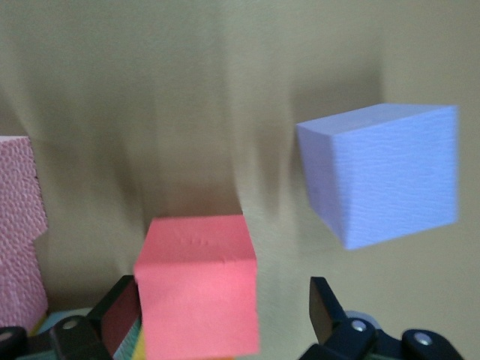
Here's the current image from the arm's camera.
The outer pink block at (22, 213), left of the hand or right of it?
left

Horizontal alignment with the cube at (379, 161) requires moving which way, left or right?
right

